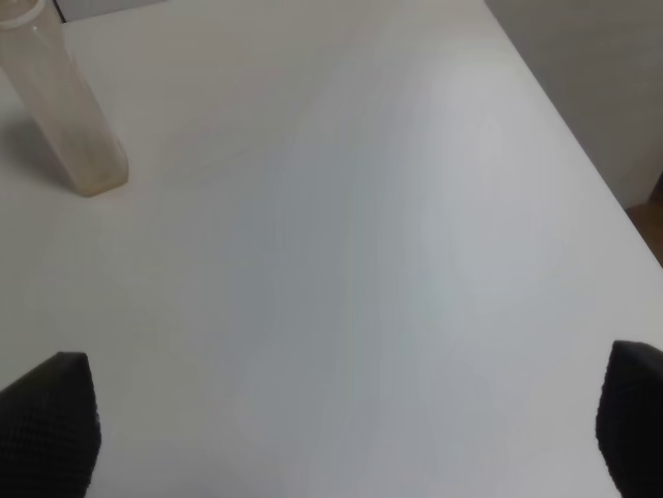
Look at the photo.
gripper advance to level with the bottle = 338 millimetres
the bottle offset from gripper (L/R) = Left by 183 millimetres
